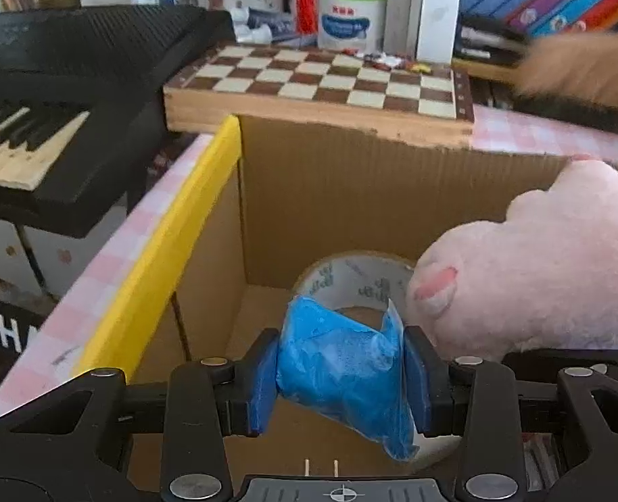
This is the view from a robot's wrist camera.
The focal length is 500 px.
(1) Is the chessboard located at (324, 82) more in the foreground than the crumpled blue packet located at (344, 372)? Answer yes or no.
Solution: no
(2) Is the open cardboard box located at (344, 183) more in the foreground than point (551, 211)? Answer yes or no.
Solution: no
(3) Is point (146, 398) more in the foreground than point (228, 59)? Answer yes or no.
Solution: yes
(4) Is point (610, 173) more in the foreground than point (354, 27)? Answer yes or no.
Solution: yes
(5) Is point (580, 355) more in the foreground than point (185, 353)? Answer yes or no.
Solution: yes
